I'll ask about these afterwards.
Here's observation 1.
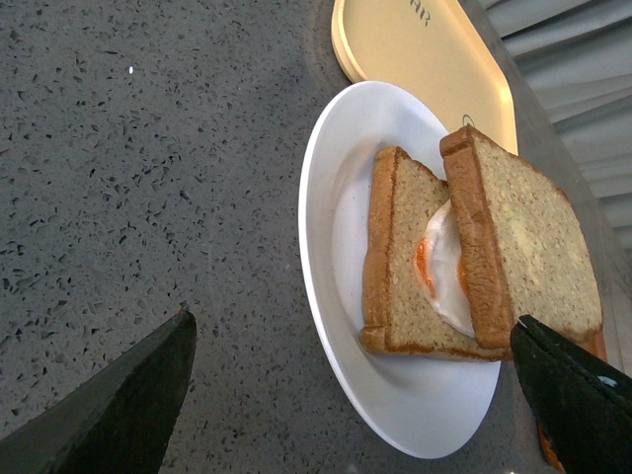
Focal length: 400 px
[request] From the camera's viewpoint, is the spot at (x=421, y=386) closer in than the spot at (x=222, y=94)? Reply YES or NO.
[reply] NO
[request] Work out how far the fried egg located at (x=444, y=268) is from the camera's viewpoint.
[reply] 21.1 centimetres
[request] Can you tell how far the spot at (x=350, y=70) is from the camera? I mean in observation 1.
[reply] 23.9 centimetres
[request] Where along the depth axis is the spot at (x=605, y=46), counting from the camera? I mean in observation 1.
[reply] 55.8 centimetres
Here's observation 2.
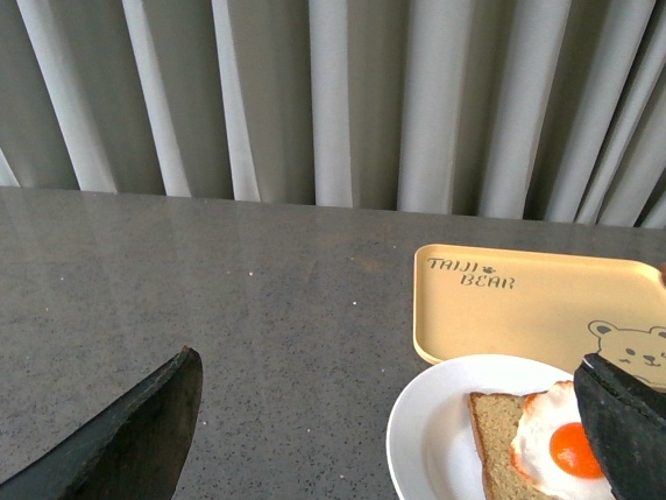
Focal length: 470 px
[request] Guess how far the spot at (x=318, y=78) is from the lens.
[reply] 63.6 centimetres
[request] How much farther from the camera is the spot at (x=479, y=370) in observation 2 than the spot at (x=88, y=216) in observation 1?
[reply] 26.9 centimetres
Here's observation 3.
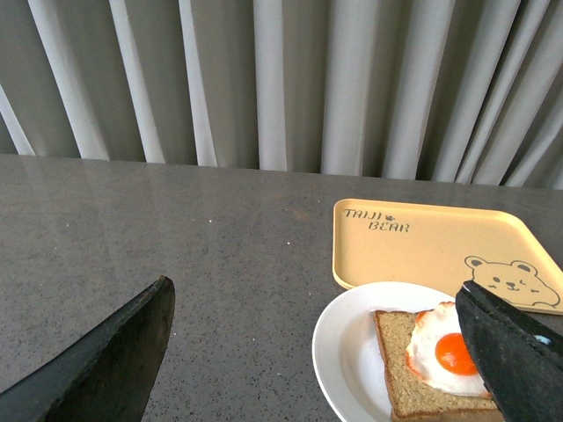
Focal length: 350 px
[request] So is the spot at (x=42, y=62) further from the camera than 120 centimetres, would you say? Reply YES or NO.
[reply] NO
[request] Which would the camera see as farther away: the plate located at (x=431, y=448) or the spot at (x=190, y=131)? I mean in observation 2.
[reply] the spot at (x=190, y=131)
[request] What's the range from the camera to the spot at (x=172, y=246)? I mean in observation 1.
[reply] 14.1 centimetres
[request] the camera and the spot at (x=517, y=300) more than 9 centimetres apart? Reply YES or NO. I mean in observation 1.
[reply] YES
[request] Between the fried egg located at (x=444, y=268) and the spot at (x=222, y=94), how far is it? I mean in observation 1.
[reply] 14.1 centimetres
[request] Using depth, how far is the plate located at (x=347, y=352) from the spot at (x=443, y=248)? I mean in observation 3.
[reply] 25.4 centimetres
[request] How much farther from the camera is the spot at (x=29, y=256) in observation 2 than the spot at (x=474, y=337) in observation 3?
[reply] 52.5 centimetres
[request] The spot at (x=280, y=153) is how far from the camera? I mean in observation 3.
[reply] 70.8 centimetres
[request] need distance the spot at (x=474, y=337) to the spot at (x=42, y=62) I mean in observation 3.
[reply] 86.4 centimetres
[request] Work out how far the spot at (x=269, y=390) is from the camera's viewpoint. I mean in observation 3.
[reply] 32.6 centimetres
